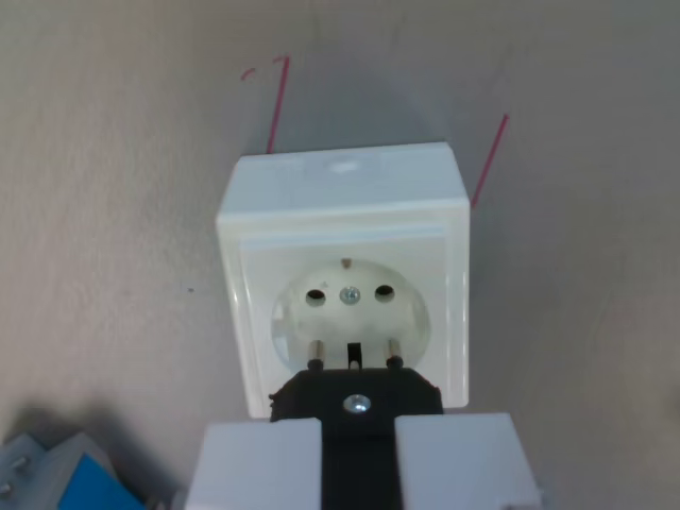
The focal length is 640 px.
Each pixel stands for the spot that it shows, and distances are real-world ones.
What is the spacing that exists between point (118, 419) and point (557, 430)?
0.160m

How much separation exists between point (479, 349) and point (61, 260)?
0.464ft

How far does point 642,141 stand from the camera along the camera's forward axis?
0.189 meters

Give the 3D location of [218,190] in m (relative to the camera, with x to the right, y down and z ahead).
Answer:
(-0.038, -0.022, 0.197)

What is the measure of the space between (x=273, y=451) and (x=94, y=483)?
0.512 feet

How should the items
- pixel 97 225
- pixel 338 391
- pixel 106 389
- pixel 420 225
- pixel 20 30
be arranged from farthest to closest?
1. pixel 106 389
2. pixel 97 225
3. pixel 20 30
4. pixel 420 225
5. pixel 338 391

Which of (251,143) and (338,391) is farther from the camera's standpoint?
(251,143)

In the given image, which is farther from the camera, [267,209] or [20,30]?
[20,30]

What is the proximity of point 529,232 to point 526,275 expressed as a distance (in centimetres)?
1.5

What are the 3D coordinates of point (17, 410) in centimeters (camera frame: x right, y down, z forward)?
(-11.8, 5.4, 23.6)

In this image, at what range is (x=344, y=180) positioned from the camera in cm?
16.6

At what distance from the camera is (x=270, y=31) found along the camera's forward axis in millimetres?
176

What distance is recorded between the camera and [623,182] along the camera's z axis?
0.194 metres

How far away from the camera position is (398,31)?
176 mm

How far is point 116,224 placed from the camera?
0.202 m

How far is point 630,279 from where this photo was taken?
0.209m

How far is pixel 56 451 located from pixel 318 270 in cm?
13.6

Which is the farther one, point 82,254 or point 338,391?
point 82,254

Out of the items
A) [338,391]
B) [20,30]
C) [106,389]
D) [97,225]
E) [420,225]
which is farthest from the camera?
[106,389]

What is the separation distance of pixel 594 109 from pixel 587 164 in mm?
16

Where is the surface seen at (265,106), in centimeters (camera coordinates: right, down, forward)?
(-2.2, -4.5, 18.5)

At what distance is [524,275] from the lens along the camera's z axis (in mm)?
209

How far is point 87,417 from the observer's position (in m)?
0.236
